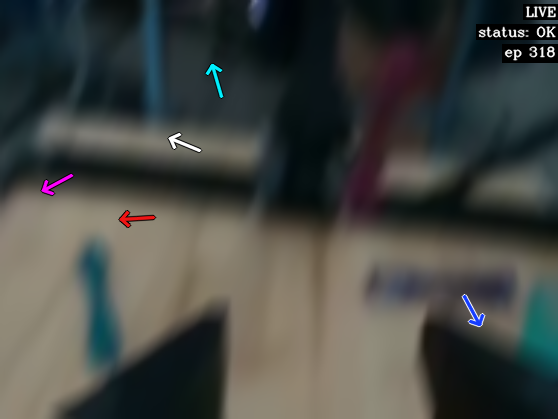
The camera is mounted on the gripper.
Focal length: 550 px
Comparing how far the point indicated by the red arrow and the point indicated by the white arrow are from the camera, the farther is the point indicated by the white arrow.
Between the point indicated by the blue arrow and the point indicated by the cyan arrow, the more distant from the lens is the point indicated by the cyan arrow.
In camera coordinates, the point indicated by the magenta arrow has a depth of 690 mm.
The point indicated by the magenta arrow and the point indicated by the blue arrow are 537 mm apart.
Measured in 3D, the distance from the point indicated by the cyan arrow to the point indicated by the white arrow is 2793 mm.
